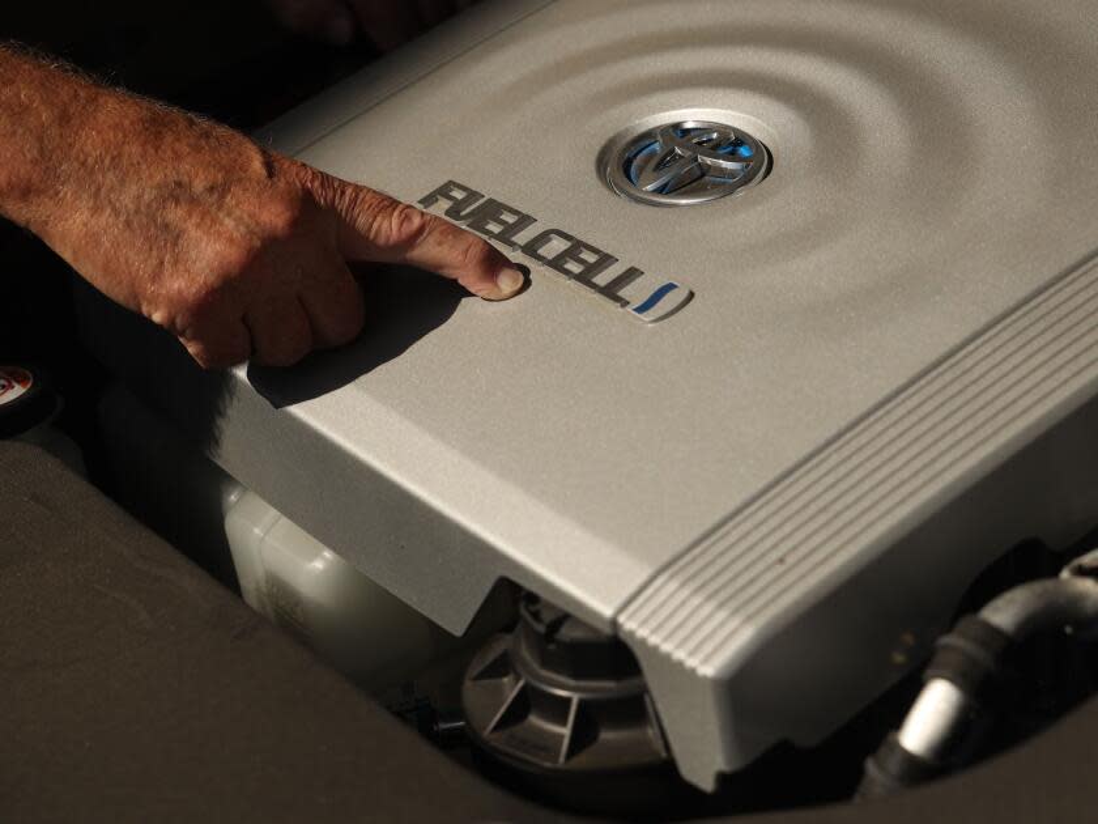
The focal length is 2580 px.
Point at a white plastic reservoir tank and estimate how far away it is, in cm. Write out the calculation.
Position in the image: (324, 598)
Endpoints: (225, 519), (418, 671)
Size in the image = sqrt((418 - 225)^2 + (671 - 519)^2) = 246 px
Actual size ≈ 11.1 cm
Depth = focal length * actual size / size in the image = 2580 * 11.1 / 246 = 116.4 cm
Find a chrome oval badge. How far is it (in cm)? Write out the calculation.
Position in the image: (685, 164)
Endpoints: (605, 169), (769, 157)
Size in the image = sqrt((769 - 605)^2 + (169 - 157)^2) = 164 px
Actual size ≈ 7.6 cm
Depth = focal length * actual size / size in the image = 2580 * 7.6 / 164 = 119.6 cm
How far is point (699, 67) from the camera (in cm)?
125.4
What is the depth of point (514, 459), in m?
1.048
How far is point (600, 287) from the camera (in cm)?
112.3
